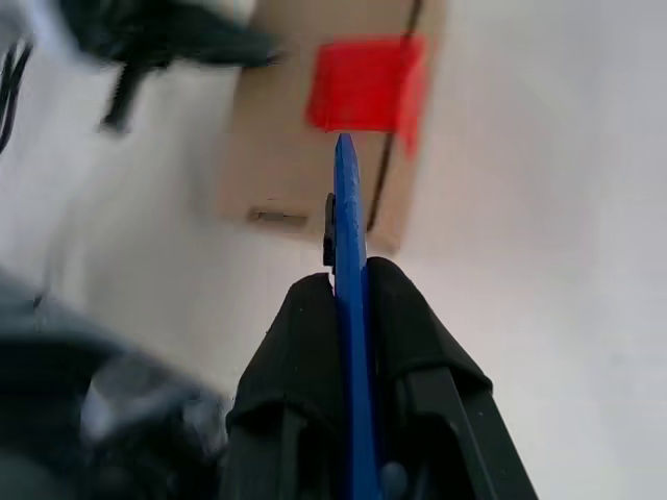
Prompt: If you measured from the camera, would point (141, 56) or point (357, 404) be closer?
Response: Point (357, 404).

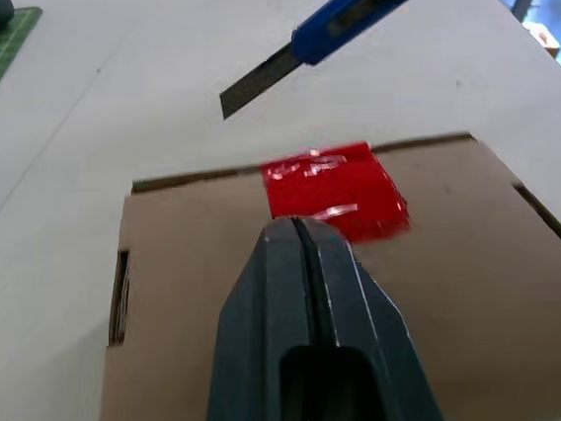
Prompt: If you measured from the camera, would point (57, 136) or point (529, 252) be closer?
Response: Point (529, 252).

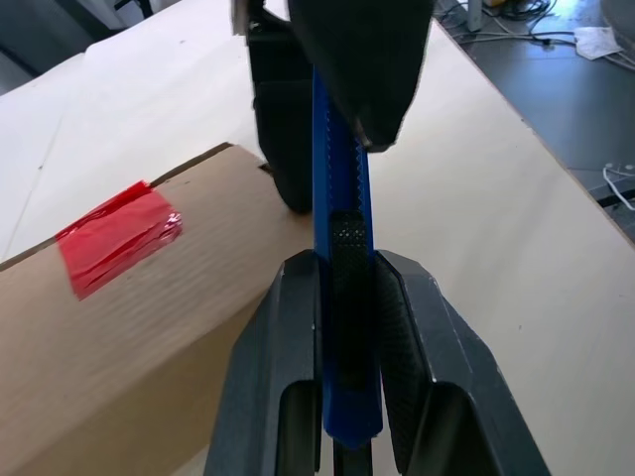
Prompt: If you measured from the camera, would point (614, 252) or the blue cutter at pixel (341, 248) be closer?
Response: The blue cutter at pixel (341, 248).

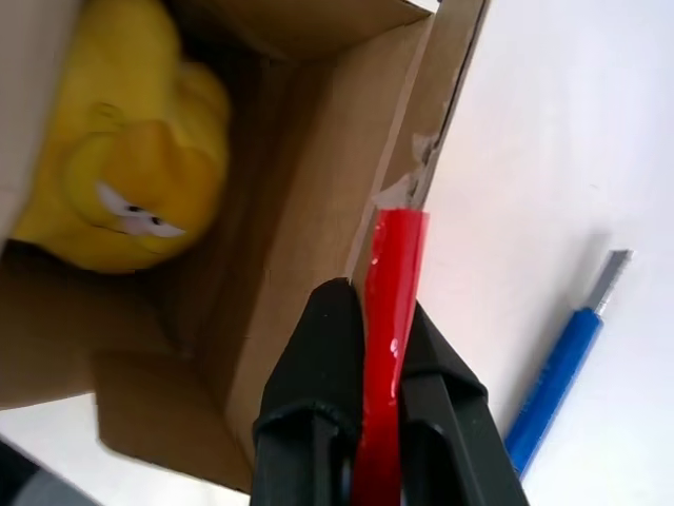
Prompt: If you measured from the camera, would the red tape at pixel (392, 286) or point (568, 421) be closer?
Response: The red tape at pixel (392, 286).

